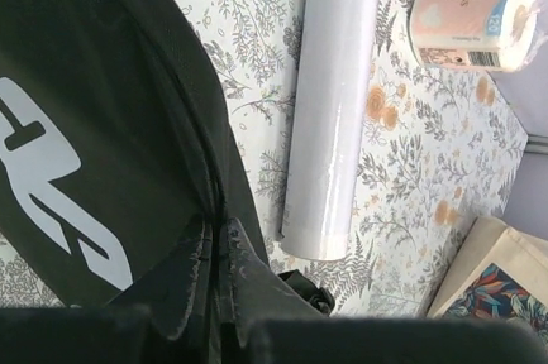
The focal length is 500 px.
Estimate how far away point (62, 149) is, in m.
0.186
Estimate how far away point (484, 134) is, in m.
0.789
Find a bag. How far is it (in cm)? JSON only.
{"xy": [513, 276], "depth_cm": 72.4}
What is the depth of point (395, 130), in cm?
61.2
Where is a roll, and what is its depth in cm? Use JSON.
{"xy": [470, 20], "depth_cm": 53.5}
